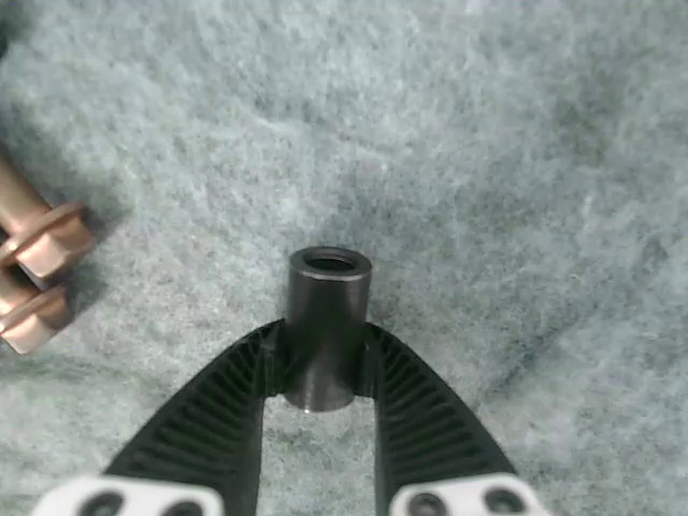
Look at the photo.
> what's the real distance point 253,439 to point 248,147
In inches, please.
About 2.4 inches apart.
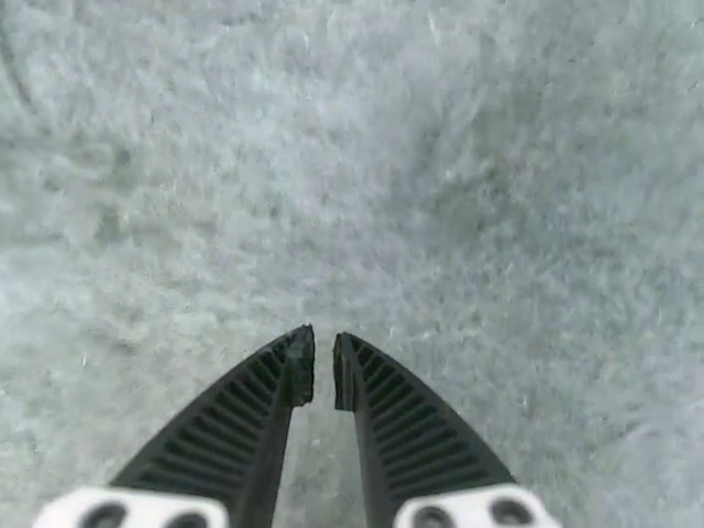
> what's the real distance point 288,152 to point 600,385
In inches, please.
About 6.2 inches apart.
